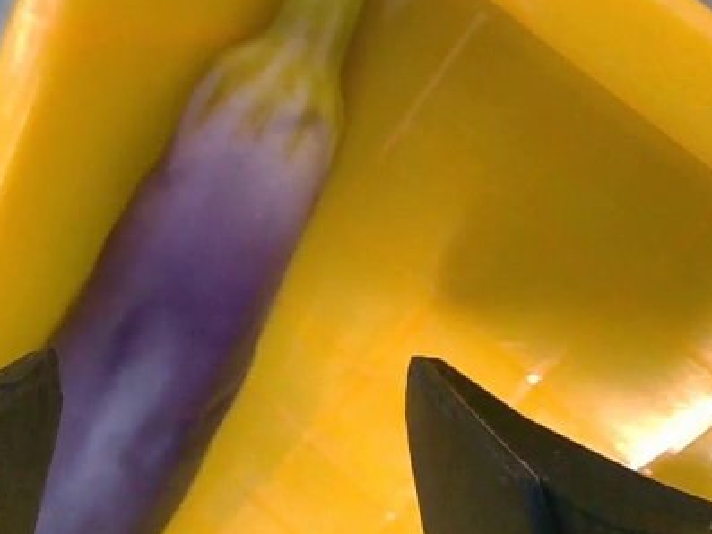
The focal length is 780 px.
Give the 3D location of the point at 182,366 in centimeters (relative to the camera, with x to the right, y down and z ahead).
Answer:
(-3.5, 2.0, 15.5)

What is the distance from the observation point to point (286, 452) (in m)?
0.20

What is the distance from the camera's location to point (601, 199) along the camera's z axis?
15.1 cm

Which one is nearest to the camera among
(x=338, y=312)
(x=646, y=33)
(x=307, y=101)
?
(x=646, y=33)

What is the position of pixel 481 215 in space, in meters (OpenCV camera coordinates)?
(0.024, -0.010, 0.159)

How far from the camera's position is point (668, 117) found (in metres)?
0.09

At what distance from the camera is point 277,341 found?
0.610ft

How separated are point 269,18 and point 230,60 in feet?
0.05

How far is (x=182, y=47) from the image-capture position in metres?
0.14

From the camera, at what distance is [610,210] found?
5.93 inches

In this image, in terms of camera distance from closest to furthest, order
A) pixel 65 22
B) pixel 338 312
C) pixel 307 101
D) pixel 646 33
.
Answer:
pixel 646 33, pixel 65 22, pixel 307 101, pixel 338 312

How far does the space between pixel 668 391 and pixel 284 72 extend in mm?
95

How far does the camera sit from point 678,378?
0.16 metres

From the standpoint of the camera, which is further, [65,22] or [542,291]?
[542,291]

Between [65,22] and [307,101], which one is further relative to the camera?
[307,101]

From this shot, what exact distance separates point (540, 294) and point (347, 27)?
2.55 inches

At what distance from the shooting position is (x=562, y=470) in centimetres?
9.0

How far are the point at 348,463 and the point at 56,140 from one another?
0.10 meters

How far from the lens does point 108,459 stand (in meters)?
0.16

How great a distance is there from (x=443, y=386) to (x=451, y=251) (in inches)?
1.86

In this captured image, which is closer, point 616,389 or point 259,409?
point 616,389

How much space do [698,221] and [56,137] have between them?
0.11 m

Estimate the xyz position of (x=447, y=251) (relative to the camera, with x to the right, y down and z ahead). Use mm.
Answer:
(18, -3, 164)
